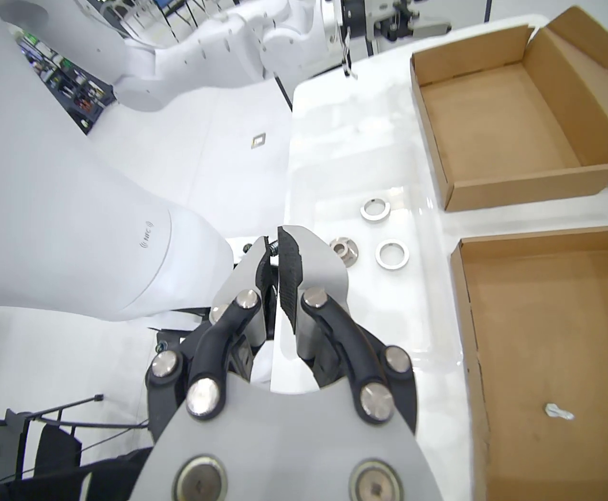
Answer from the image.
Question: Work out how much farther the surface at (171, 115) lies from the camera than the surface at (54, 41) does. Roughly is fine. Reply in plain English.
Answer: Estimated 2.2 metres.

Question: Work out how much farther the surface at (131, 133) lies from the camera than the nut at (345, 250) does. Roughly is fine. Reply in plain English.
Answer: Estimated 2.3 metres.

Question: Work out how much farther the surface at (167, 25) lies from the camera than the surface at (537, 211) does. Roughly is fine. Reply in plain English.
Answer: Estimated 2.6 metres.

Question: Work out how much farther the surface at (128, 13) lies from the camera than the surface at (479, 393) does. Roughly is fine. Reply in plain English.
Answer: Estimated 2.7 metres.

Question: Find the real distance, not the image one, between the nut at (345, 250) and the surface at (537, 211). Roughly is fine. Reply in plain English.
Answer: Roughly 0.3 metres in a straight line.

